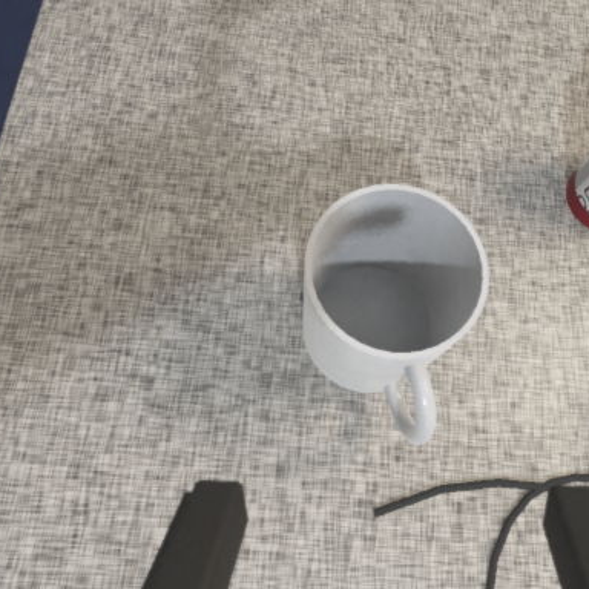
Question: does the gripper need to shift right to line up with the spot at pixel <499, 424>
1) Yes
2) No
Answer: 1) Yes

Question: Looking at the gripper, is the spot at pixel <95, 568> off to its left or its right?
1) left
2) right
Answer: 1) left

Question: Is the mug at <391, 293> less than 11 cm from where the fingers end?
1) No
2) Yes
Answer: 1) No

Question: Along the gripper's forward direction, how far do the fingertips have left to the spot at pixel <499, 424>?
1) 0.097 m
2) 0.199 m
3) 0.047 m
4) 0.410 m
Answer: 2) 0.199 m

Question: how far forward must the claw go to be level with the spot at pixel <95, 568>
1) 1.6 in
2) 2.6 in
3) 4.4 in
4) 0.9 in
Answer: 3) 4.4 in

